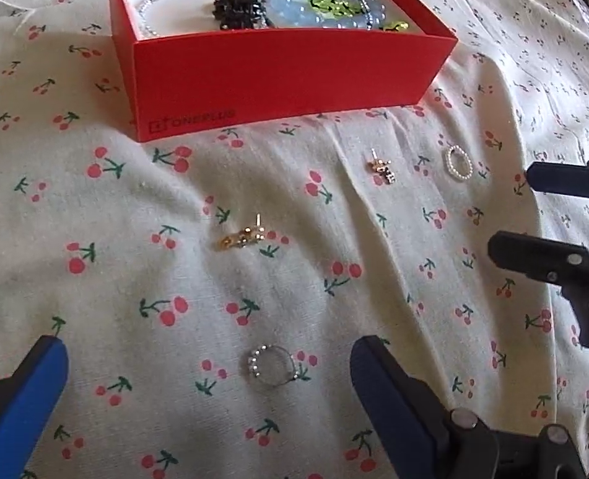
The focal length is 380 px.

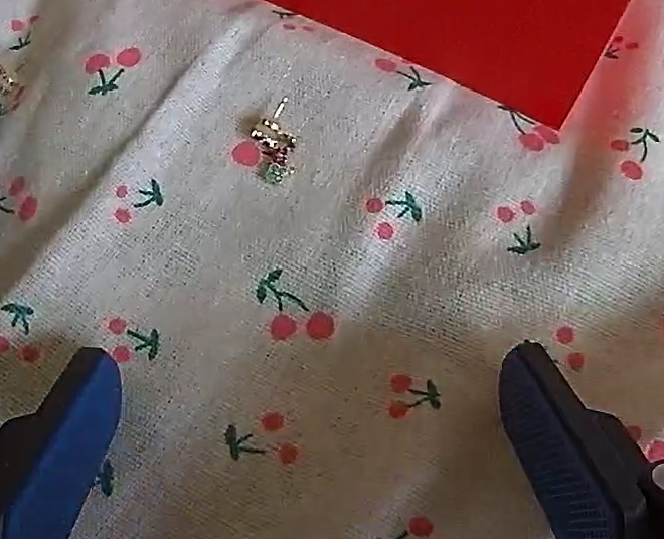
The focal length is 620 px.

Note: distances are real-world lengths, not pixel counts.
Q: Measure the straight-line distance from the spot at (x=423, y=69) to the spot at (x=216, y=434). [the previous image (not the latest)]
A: about 20.9 centimeters
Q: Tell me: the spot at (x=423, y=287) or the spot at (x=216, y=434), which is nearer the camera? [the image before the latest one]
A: the spot at (x=216, y=434)
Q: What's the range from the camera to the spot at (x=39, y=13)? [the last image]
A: about 15.6 centimeters
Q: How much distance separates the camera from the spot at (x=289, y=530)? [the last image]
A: about 10.6 centimeters
